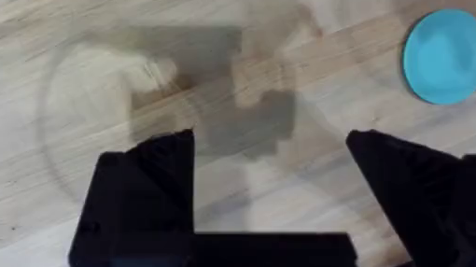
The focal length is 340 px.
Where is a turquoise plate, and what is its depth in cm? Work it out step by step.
Location: (449, 57)
Opposite edges: (445, 9), (445, 104)
Span in the image = 104 - 9 = 95 px
Real span ~ 11.4 cm
Distance = focal length * real span / span in the image = 340 * 11.4 / 95 = 40.8 cm
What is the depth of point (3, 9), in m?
0.36
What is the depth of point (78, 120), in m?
0.38
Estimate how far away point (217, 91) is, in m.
0.39
